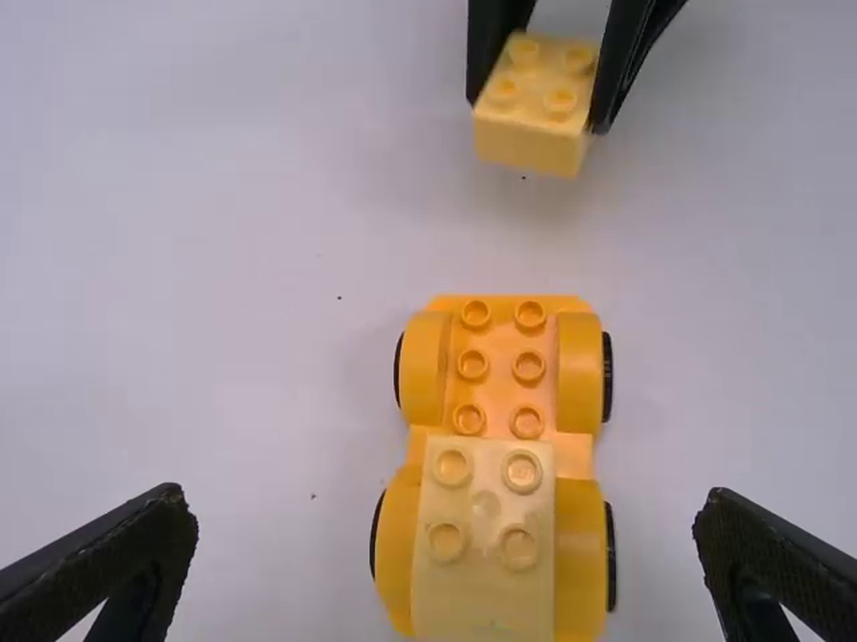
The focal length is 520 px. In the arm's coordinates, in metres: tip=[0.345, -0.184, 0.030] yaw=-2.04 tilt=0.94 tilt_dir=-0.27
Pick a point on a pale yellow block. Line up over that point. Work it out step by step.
Pale yellow block: pixel (484, 547)
Going straight down, the gripper lands at: (471, 527)
Offset right in the image ~ 0.002 m
Offset up in the image ~ -0.004 m
Image right, in the arm's axes = (cos(yaw), sin(yaw)) = (cos(-2.04), sin(-2.04)) = (-0.452, -0.892)
Image up, in the arm's axes = (-sin(yaw), cos(yaw)) = (0.892, -0.452)
Move = offset right * image right + offset up * image up = 0.002 * (-0.452, -0.892) + (-0.004) * (0.892, -0.452) = (-0.004, 0.000) m
Goal = tip + move = (0.345, -0.184) + (-0.004, 0.000) = (0.341, -0.184) m
Distance to move = sqrt((-0.004)**2 + 0.000**2) = 0.004 m
Already lined up (within 0.02 m)? 0.004 < 0.02, so yes
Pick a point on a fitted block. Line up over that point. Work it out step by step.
Fitted block: pixel (530, 110)
Going straight down, the gripper lands at: (471, 527)
Offset right in the image ~ 0.023 m
Offset up in the image ~ 0.107 m
Image right, in the arm's axes = (cos(yaw), sin(yaw)) = (cos(-2.04), sin(-2.04)) = (-0.452, -0.892)
Image up, in the arm's axes = (-sin(yaw), cos(yaw)) = (0.892, -0.452)
Move = offset right * image right + offset up * image up = 0.023 * (-0.452, -0.892) + 0.107 * (0.892, -0.452) = (0.085, -0.069) m
Goal = tip + move = (0.345, -0.184) + (0.085, -0.069) = (0.430, -0.253) m
Distance to move = sqrt(0.085**2 + (-0.069)**2) = 0.109 m
Already lined up (within 0.02 m)? 0.109 >= 0.02, so no
